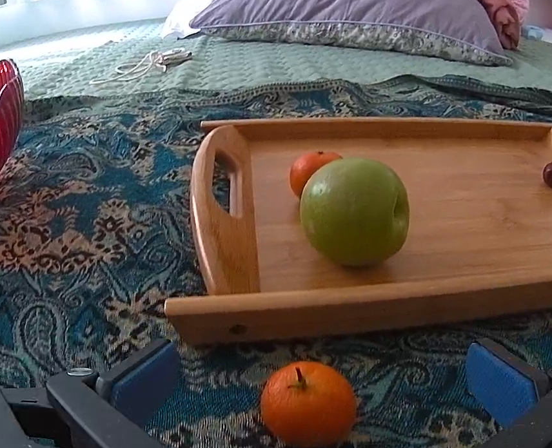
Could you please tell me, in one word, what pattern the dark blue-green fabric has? Paisley
Find the distance between the point at (502, 307) and the wooden tray at (226, 240). 14.5cm
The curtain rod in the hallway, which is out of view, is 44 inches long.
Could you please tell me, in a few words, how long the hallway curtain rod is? 44 inches
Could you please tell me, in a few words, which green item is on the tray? A green apple
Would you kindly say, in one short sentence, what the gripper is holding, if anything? The gripper isn't holding anything.
